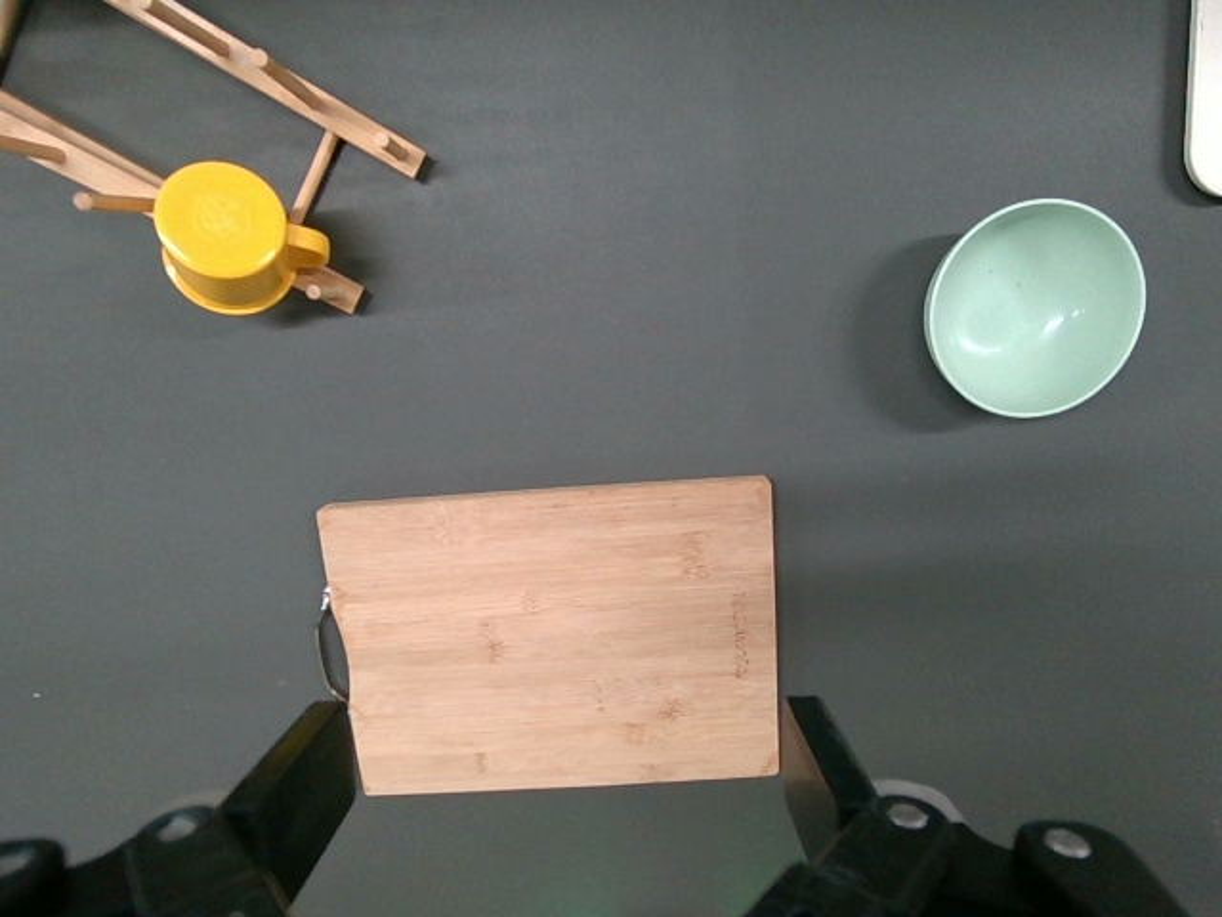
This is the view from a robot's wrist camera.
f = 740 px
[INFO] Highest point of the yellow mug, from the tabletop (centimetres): 12
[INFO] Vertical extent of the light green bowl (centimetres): 5
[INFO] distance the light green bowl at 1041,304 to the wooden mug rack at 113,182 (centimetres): 60
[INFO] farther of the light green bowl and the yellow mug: light green bowl
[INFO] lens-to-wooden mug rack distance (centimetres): 45
